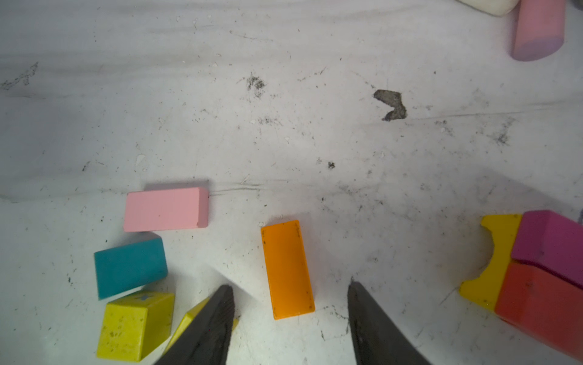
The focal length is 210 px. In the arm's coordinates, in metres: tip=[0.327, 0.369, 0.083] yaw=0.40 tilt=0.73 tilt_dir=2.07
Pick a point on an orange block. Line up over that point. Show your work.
Orange block: pixel (288, 268)
Spot straight below the gripper: (292, 273)
Gap right in the picture ~ -0.003 m
Gap up in the picture ~ 0.002 m
Picture right, in the arm's axes = (cos(yaw), sin(yaw)) = (cos(0.40), sin(0.40)) = (0.921, 0.389)
Picture up, in the arm's axes = (-sin(yaw), cos(yaw)) = (-0.389, 0.921)
Move = gap right * picture right + gap up * picture up = -0.003 * (0.921, 0.389) + 0.002 * (-0.389, 0.921) = (-0.004, 0.001) m
New position = tip + move = (0.327, 0.369) + (-0.004, 0.001) = (0.323, 0.370) m
Distance to move = sqrt((-0.004)**2 + 0.001**2) = 0.004 m
Already lined up (within 0.02 m)? 0.004 < 0.02, so yes
